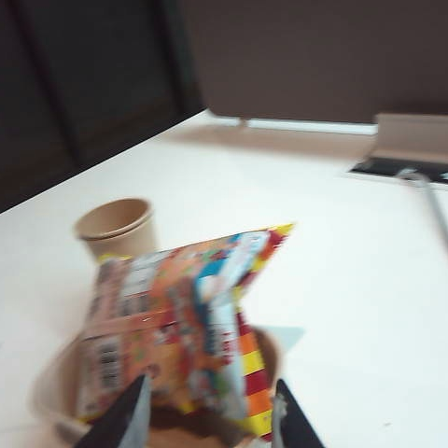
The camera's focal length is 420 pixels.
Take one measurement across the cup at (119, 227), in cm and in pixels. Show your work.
True size ≈ 7.2 cm
Endpoints: (76, 233), (153, 224)
Size in pixels = √((153 - 76)² + (233 - 224)²) = 78 px
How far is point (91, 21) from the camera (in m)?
3.024
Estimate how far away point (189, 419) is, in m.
0.321
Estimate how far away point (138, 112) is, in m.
3.478
